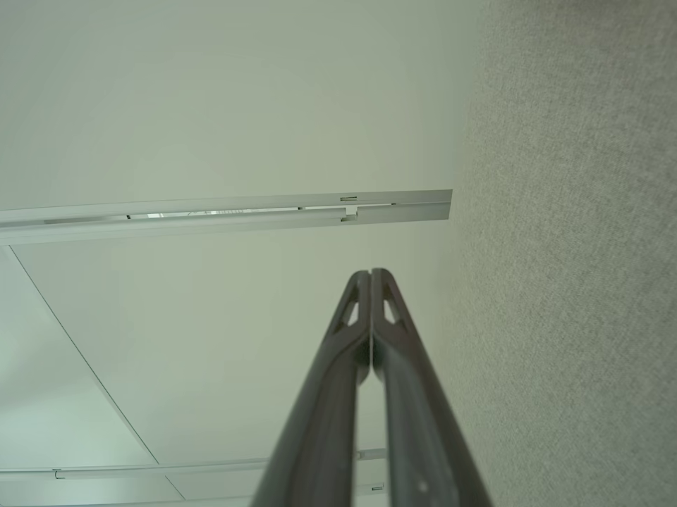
point column 132, row 469/point column 626, row 455 closer to camera: point column 626, row 455
camera range gap point column 390, row 32 over point column 608, row 274 (meters): 0.421
point column 570, row 472 or point column 616, row 334 in front: point column 616, row 334
